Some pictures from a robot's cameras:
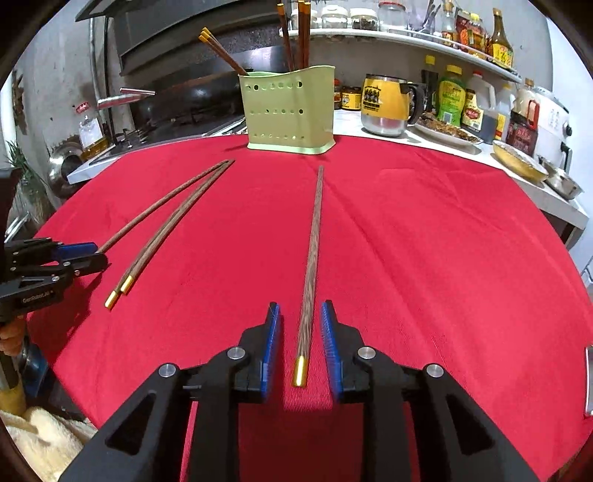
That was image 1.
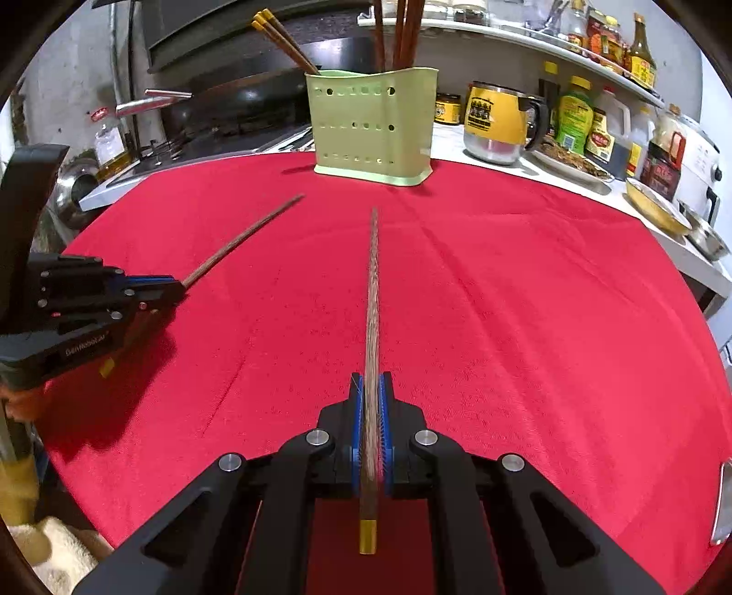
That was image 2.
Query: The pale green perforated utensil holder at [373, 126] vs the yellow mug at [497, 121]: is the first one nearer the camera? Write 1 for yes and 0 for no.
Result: 1
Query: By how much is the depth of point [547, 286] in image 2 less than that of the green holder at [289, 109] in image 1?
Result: 0.101 m
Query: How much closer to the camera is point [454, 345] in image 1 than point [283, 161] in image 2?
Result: 0.259 m
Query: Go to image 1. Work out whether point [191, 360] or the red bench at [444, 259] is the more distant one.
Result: the red bench at [444, 259]
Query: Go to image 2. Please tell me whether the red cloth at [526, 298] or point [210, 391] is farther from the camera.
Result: the red cloth at [526, 298]
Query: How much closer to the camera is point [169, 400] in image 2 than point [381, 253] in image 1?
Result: 0.042 m
